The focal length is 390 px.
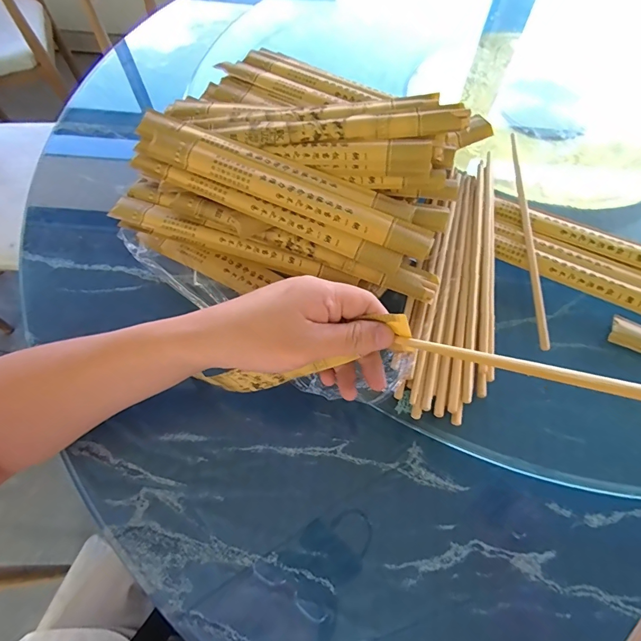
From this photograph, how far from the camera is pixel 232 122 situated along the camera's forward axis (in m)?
0.367

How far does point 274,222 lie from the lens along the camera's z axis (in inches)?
13.83

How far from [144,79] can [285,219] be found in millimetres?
546

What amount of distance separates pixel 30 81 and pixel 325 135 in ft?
4.388

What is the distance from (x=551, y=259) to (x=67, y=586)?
2.396ft

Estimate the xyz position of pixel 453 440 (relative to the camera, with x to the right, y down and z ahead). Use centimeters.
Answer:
(10.8, 9.8, 31.9)

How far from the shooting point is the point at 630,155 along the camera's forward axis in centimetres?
48.0

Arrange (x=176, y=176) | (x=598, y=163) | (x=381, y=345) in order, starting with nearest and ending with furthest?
(x=381, y=345) → (x=176, y=176) → (x=598, y=163)

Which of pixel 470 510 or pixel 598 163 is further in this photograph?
pixel 598 163

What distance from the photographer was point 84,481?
1.114 ft

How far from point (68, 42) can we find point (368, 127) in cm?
189.7

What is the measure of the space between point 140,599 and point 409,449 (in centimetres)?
36.9

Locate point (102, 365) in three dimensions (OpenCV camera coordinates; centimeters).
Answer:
(-15.7, 3.2, 28.2)

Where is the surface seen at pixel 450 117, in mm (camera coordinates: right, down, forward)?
(114, -179, 345)

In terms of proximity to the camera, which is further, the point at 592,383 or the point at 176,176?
the point at 176,176

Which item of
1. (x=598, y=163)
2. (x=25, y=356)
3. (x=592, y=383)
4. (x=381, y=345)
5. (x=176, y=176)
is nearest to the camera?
(x=592, y=383)

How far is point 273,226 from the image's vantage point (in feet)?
1.172

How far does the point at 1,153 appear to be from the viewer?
3.115 feet

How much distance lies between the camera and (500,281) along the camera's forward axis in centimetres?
41.8

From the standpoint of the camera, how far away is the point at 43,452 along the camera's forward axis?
322 millimetres

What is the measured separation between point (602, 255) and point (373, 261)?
0.787 ft

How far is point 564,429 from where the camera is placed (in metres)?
0.325

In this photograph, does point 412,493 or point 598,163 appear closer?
point 412,493
